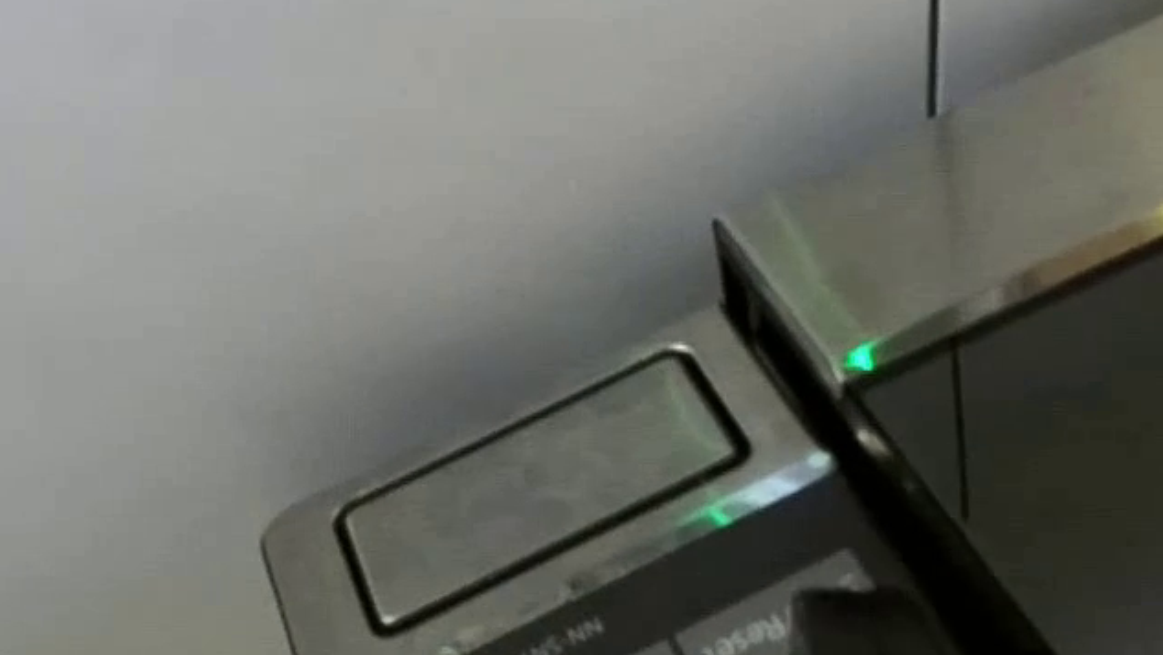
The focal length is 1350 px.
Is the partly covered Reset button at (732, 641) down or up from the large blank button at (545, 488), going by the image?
down
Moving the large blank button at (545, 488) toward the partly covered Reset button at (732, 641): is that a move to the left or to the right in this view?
right
